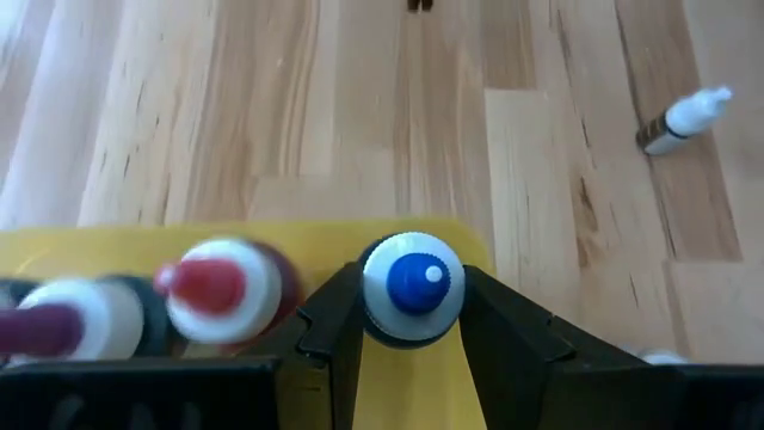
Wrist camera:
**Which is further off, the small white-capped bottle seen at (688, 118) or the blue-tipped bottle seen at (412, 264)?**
The small white-capped bottle.

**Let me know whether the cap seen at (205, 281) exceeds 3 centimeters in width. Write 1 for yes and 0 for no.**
0

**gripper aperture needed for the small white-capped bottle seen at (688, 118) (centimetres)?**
1.9 centimeters.

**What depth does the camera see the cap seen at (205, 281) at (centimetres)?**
8.8 centimeters.

